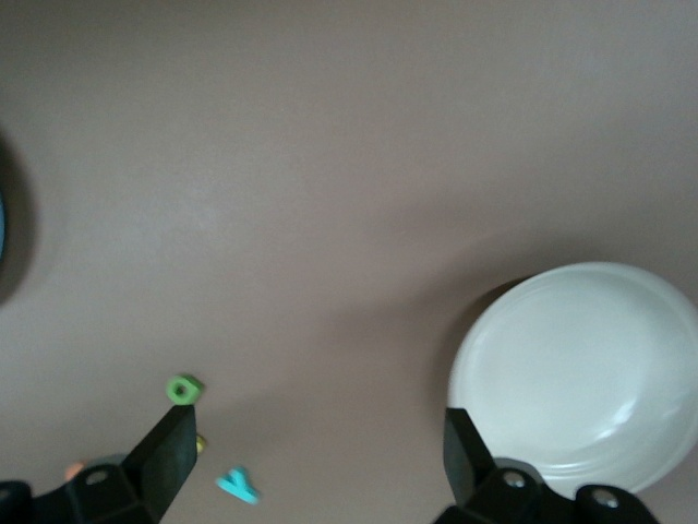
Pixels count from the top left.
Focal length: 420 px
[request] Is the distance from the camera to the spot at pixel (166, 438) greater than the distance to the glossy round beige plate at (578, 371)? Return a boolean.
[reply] false
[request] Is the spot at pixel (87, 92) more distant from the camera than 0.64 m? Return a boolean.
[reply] false
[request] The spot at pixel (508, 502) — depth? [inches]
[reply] 3.8 in or so.
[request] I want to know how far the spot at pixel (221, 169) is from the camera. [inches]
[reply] Roughly 13.0 in from the viewpoint.
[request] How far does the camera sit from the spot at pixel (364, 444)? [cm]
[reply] It's roughly 36.1 cm from the lens.
